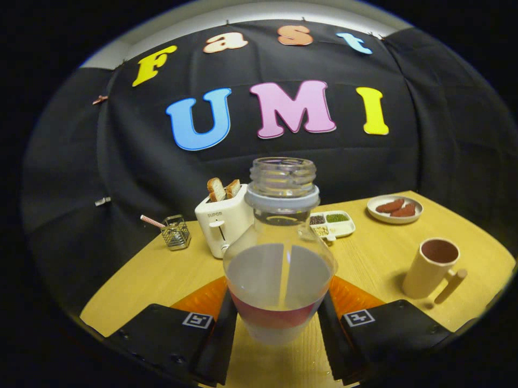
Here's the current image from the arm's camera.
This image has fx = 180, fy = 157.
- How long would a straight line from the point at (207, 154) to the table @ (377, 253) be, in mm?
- 736 millimeters
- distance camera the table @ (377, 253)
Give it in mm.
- 306 millimeters
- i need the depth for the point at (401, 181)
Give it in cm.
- 75.0 centimeters
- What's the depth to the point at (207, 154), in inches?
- 28.8 inches
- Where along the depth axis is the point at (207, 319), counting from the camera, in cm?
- 6.6 centimeters
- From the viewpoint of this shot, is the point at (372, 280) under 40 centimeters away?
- Yes
